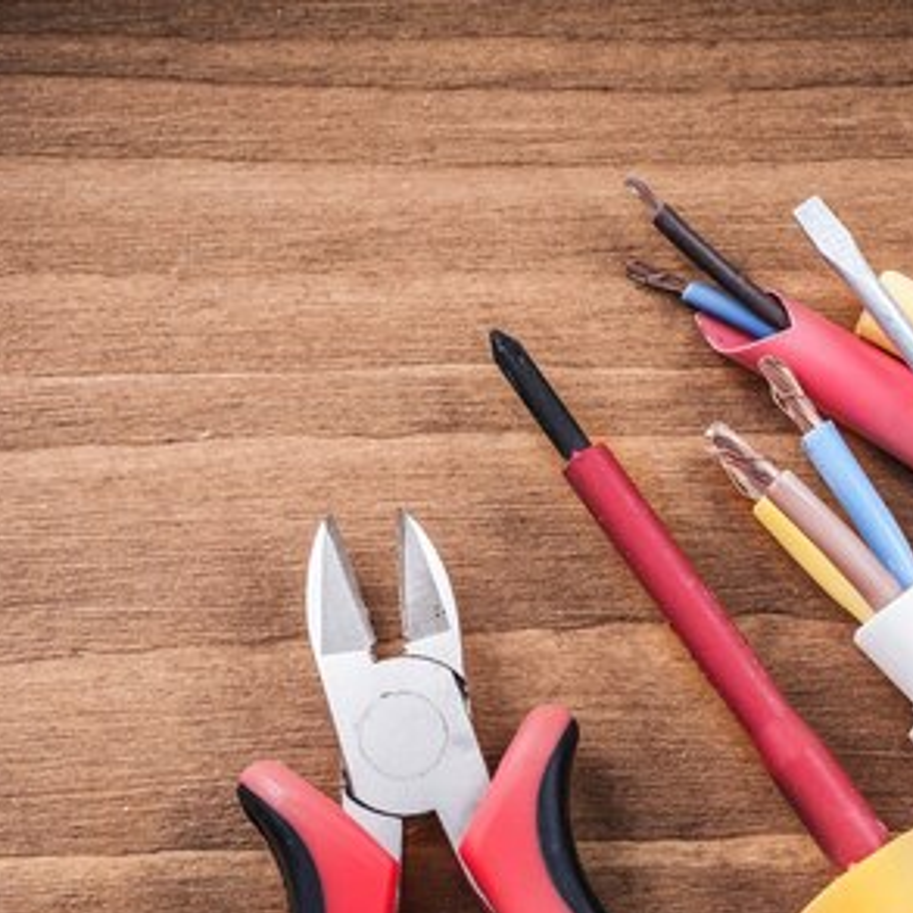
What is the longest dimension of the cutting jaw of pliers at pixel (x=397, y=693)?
1.6 inches
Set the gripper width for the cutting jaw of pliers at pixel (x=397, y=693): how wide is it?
0.7 inches
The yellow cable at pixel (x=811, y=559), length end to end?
0.8 inches
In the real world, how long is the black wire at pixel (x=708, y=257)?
1.1 inches
